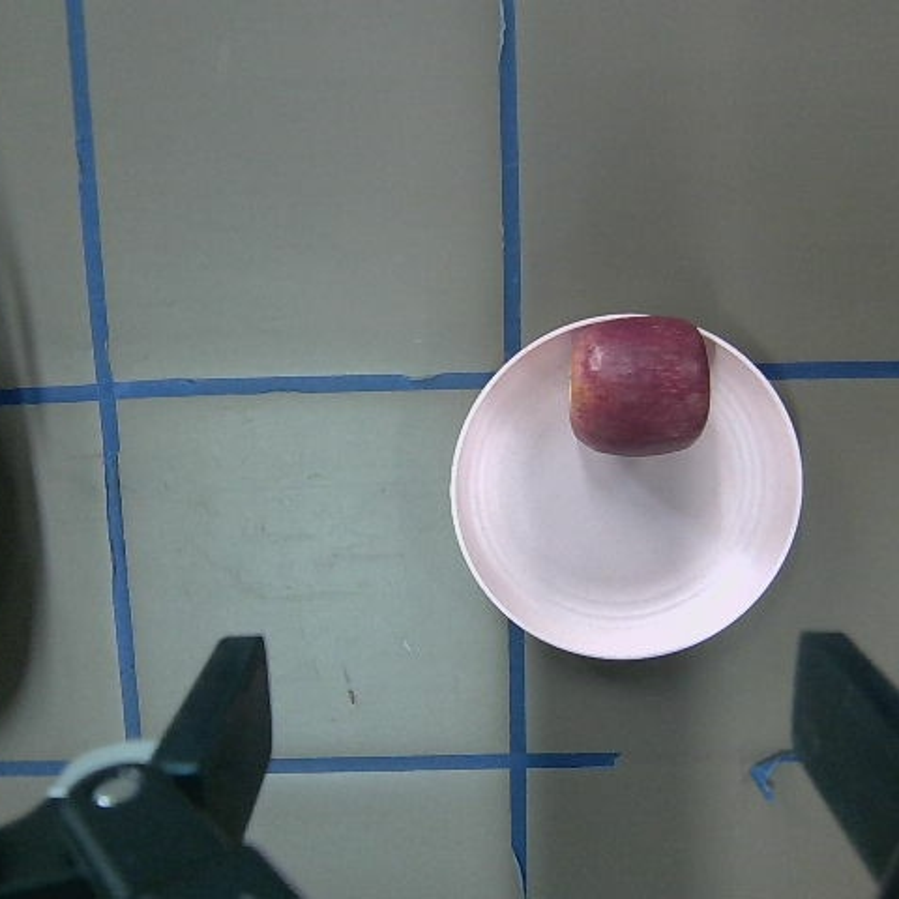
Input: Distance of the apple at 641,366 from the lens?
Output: approximately 43.6 centimetres
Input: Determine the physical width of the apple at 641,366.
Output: approximately 6.9 centimetres
